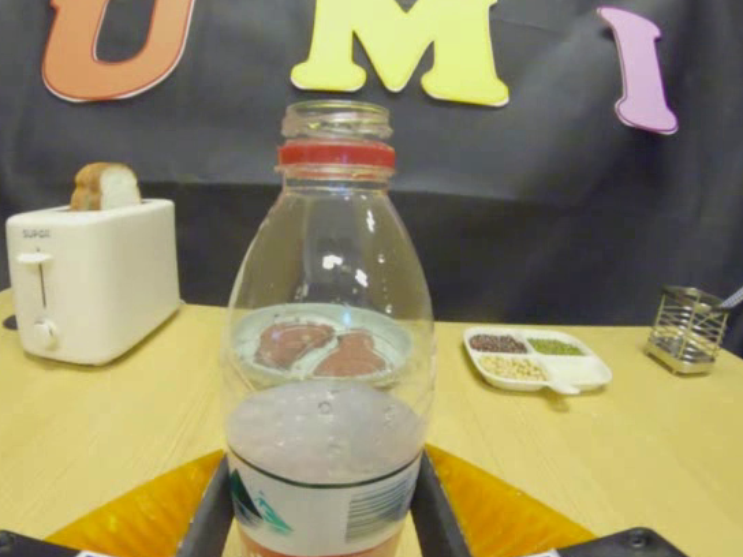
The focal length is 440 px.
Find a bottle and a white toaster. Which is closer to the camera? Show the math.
Bottle: at (328, 344), depth ≈ 10.0 cm
White toaster: at (92, 255), depth ≈ 38.3 cm
Compare the depths: 10.0 < 38.3
Answer: bottle
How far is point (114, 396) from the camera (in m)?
0.340
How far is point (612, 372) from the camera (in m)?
0.425
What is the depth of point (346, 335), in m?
0.100
